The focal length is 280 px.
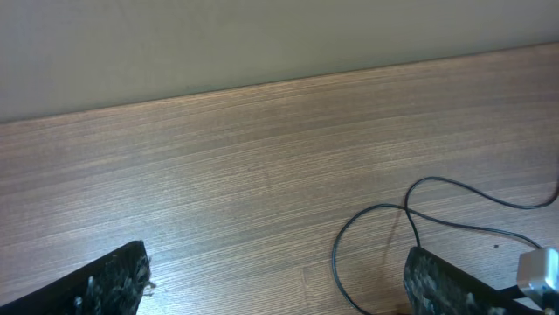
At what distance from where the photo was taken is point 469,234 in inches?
14.13

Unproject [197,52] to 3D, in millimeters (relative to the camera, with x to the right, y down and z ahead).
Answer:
(-116, -150, 398)

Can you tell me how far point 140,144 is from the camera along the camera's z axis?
0.419 metres

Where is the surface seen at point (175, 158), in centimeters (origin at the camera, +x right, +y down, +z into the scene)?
(-15.0, 0.1, 40.9)

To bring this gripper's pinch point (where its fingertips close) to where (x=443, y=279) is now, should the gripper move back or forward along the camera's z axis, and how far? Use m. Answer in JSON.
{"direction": "back", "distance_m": 0.021}

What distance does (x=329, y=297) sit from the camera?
330 mm

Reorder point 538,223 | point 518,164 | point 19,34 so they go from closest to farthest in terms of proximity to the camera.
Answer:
point 19,34 → point 538,223 → point 518,164

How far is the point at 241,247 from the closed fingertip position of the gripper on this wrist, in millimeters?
276

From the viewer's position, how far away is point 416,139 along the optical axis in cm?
41.7

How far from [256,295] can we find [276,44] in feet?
1.106

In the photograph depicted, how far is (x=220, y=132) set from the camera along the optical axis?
0.426 m

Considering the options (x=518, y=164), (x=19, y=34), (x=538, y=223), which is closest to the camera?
(x=19, y=34)

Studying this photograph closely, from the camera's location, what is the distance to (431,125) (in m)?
0.427

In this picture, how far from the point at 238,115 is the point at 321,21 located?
0.590 ft

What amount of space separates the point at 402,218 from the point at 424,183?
6.3 cm

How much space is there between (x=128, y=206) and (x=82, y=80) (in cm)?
19.6

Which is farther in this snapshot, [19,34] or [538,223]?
[538,223]

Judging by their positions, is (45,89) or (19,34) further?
(45,89)

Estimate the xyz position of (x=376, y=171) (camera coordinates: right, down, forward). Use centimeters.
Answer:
(13.5, 1.8, 39.7)

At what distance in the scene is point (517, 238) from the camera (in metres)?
0.356

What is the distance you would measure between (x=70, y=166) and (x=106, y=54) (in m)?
0.169

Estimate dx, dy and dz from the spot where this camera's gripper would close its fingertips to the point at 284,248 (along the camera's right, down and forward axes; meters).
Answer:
(0.006, 0.080, 0.259)

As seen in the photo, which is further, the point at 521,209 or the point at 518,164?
the point at 518,164

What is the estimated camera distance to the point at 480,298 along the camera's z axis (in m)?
0.062

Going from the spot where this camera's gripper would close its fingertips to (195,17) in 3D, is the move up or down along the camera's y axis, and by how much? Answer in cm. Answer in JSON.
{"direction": "up", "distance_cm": 20.8}

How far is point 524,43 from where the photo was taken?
19.69 inches

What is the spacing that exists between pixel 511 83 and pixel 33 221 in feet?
2.436
